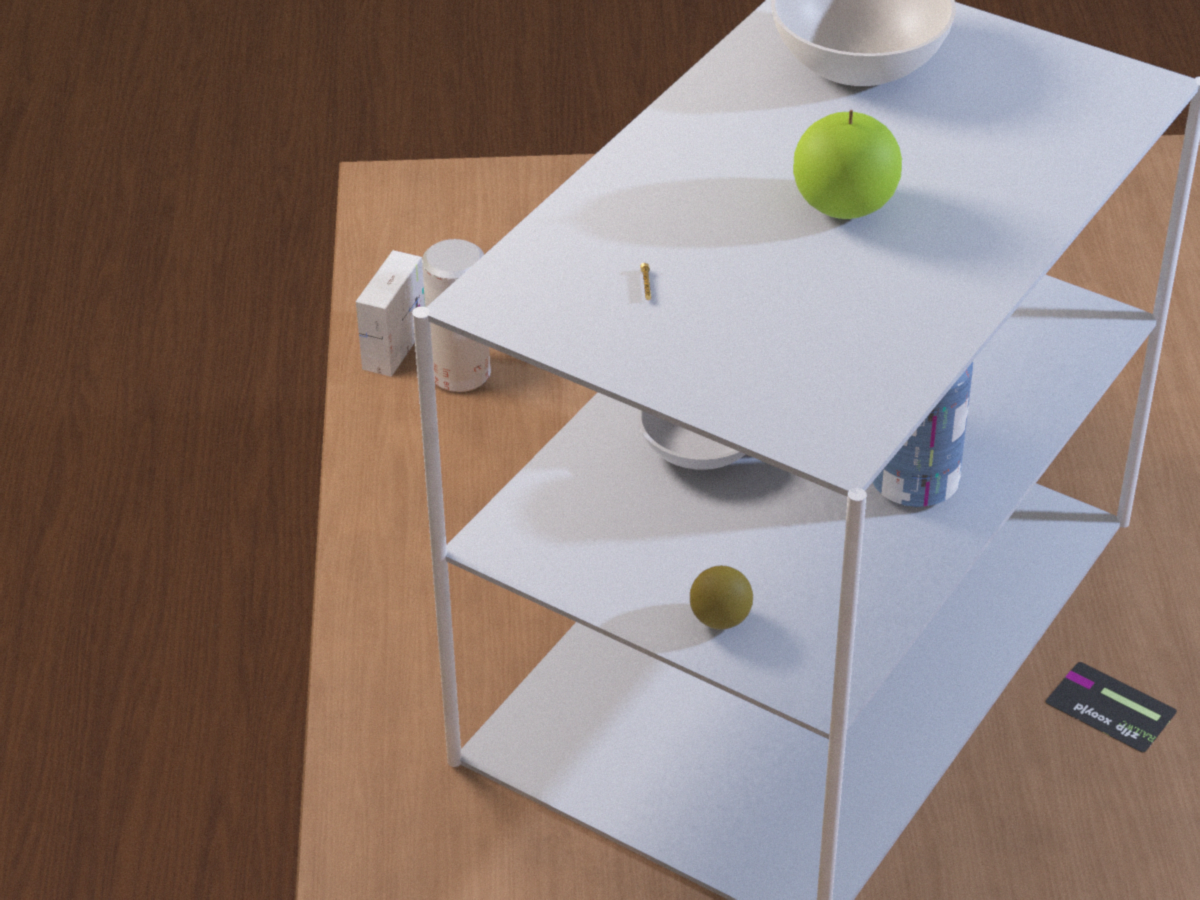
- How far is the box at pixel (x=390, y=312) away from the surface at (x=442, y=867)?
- 1.8 ft
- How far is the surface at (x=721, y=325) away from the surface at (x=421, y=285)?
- 2.3 ft
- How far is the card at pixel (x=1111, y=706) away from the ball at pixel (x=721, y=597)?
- 1.4 ft
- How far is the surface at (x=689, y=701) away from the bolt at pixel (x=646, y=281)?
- 1.4 ft
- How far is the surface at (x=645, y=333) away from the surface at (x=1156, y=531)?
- 2.2 ft
